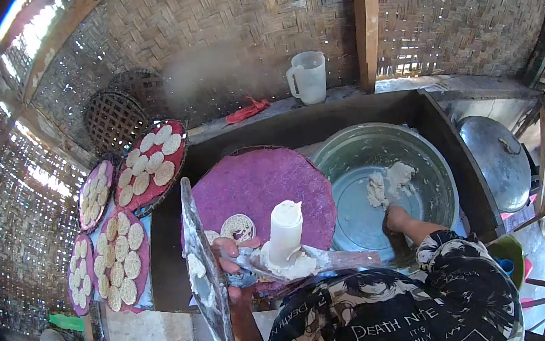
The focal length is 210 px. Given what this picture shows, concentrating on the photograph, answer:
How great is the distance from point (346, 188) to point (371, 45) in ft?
1.556

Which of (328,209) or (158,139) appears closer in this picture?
(328,209)

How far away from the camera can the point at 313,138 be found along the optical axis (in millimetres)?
792

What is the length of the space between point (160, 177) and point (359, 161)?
63.4 centimetres

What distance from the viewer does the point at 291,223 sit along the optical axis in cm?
20.0

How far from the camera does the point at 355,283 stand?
0.289 metres

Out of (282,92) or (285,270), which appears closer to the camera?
(285,270)

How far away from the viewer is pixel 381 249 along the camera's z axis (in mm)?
540

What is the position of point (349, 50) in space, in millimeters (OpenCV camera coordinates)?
(262, -435, 644)

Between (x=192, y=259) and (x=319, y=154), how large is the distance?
17.47 inches

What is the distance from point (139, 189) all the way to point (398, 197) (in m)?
0.836

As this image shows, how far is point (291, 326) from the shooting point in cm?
27.0

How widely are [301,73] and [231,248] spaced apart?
579 millimetres

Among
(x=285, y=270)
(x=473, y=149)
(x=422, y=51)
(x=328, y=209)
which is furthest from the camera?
(x=422, y=51)

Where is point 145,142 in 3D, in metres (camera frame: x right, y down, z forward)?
(-0.481, -0.111, 0.703)

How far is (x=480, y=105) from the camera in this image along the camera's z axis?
2.170ft

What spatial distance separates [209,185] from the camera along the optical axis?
56.5cm

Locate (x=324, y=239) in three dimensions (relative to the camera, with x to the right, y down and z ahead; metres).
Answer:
(0.102, 0.138, 0.403)

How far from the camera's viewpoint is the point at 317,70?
639 millimetres

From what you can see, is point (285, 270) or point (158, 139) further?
point (158, 139)

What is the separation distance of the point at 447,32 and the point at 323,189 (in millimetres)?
847

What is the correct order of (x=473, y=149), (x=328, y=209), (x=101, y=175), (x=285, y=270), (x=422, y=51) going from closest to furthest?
(x=285, y=270), (x=328, y=209), (x=473, y=149), (x=422, y=51), (x=101, y=175)

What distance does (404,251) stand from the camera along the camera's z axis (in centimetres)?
48.2
